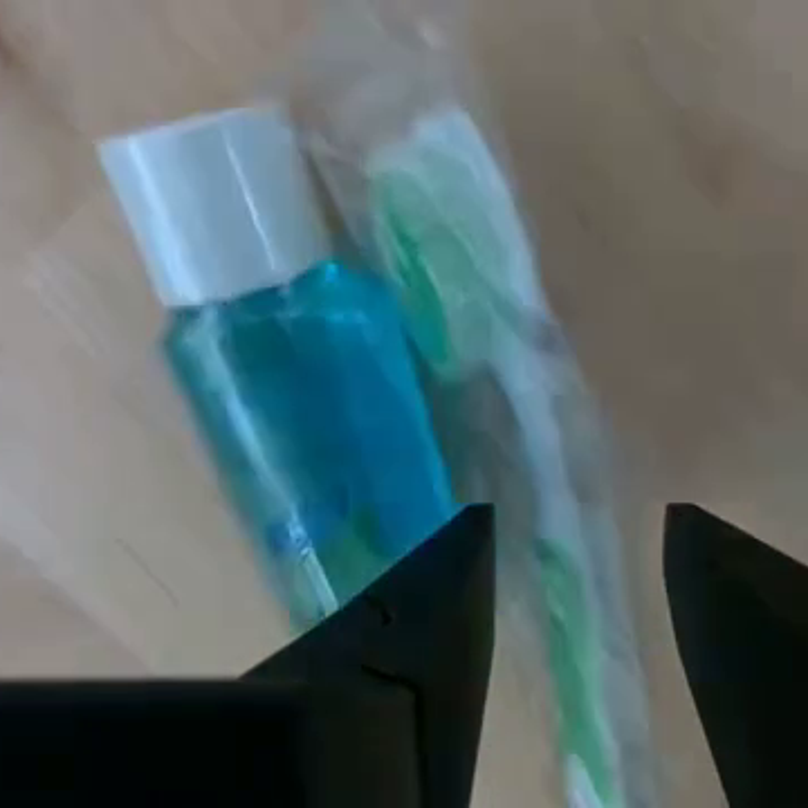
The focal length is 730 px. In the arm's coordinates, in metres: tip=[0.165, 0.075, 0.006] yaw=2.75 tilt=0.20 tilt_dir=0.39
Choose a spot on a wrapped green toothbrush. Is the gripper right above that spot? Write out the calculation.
Wrapped green toothbrush: pixel (485, 405)
Spot straight below the gripper: (585, 474)
Error right in the image ~ -0.017 m
Error up in the image ~ 0.012 m
Image right, in the arm's axes = (cos(yaw), sin(yaw)) = (cos(2.75), sin(2.75)) = (-0.924, 0.382)
Image up, in the arm's axes = (-sin(yaw), cos(yaw)) = (-0.382, -0.924)
Move = error right * image right + error up * image up = -0.017 * (-0.924, 0.382) + 0.012 * (-0.382, -0.924) = (0.011, -0.018) m
Goal = tip + move = (0.165, 0.075) + (0.011, -0.018) = (0.176, 0.057) m
Length of the move = sqrt(0.011**2 + (-0.018)**2) = 0.021 m
Lined up (within 0.02 m)? 0.021 >= 0.02, so no
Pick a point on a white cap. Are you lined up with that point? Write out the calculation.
White cap: pixel (221, 207)
Spot straight below the gripper: (585, 474)
Error right in the image ~ -0.053 m
Error up in the image ~ 0.045 m
Image right, in the arm's axes = (cos(yaw), sin(yaw)) = (cos(2.75), sin(2.75)) = (-0.924, 0.382)
Image up, in the arm's axes = (-sin(yaw), cos(yaw)) = (-0.382, -0.924)
Move = error right * image right + error up * image up = -0.053 * (-0.924, 0.382) + 0.045 * (-0.382, -0.924) = (0.032, -0.062) m
Goal = tip + move = (0.165, 0.075) + (0.032, -0.062) = (0.197, 0.013) m
Length of the move = sqrt(0.032**2 + (-0.062)**2) = 0.070 m
Lined up (within 0.02 m)? 0.070 >= 0.02, so no
